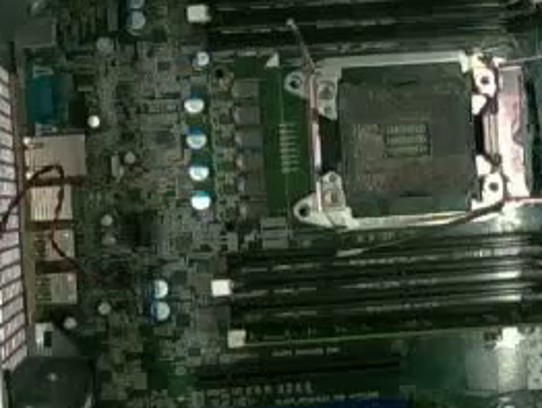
How far do you reckon the socket at 398,143 is from the spot at pixel 389,102 in centimeters? Roughly is fine. Just the number.
Answer:
2
how far away is the spot at pixel 278,315 from the spot at pixel 373,400
Give it in centimeters. Roughly is fine. Just the number.
Answer:
6
From the camera, how far is the socket at 398,143 in centimeters? Roughly is fine. Just the number.
Answer:
36
the depth at the spot at pixel 207,232 in centimeters? Roughly is fine. Just the number.
Answer:
36
the depth at the spot at pixel 278,315 in centimeters? Roughly is fine. Just the number.
Answer:
36
